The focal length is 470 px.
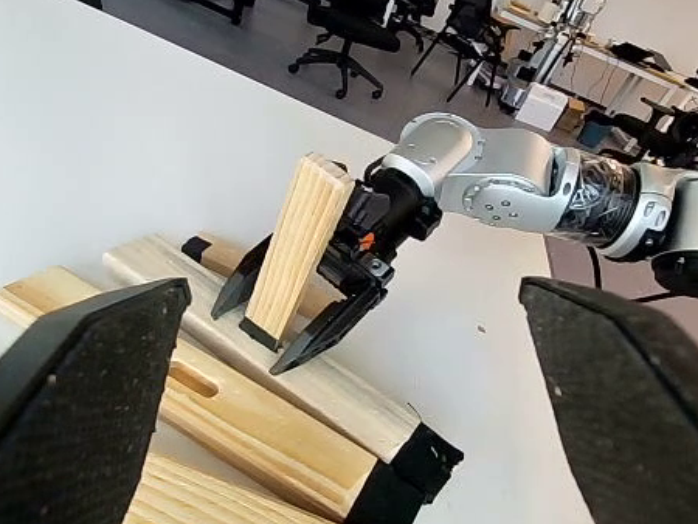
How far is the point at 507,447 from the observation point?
1.000 ft

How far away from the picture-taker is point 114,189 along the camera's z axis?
1.169 feet

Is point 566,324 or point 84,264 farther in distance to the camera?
point 84,264

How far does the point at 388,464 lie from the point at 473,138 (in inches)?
8.41

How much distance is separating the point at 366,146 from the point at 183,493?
1.556ft

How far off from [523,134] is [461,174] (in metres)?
0.054

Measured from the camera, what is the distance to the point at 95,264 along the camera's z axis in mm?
294

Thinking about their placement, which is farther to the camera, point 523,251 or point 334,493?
point 523,251

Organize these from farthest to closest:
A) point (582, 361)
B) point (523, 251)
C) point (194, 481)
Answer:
point (523, 251) > point (194, 481) > point (582, 361)

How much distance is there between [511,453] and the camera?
303 mm

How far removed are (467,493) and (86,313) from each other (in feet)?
0.845

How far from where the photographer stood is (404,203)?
0.298 meters

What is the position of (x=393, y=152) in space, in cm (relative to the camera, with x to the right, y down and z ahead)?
(2.9, -7.2, 31.0)

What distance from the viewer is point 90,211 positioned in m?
0.329

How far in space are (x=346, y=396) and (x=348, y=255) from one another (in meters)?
0.082

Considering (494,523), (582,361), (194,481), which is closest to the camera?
(582,361)

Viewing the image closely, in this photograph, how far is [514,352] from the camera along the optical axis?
0.383 meters

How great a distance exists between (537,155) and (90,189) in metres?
0.318

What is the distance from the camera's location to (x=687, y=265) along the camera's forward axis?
316 mm

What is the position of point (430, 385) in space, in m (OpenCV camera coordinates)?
(0.055, 0.084, 0.322)

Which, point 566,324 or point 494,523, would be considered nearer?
point 566,324

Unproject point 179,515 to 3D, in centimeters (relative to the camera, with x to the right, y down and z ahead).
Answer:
(-6.8, 10.1, 18.7)

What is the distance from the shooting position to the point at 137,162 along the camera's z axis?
39.4cm
